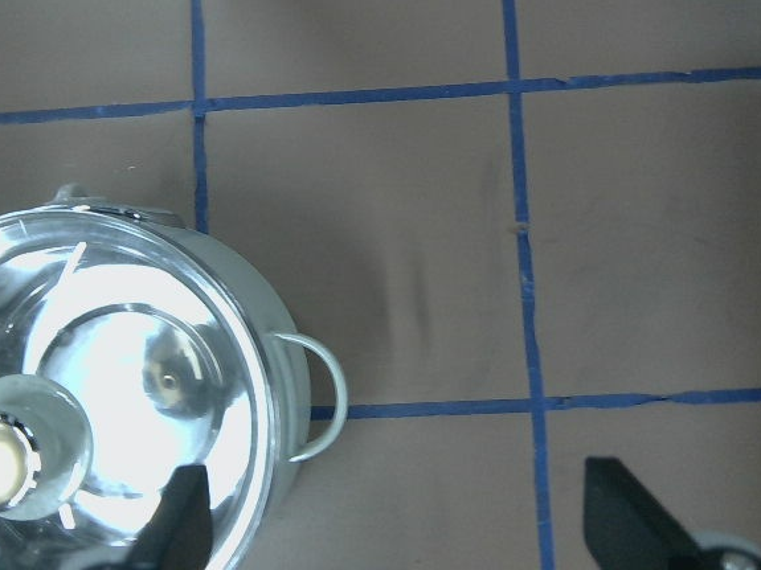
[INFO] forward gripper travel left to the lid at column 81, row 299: 25.3 cm.
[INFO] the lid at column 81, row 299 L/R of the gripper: Left.
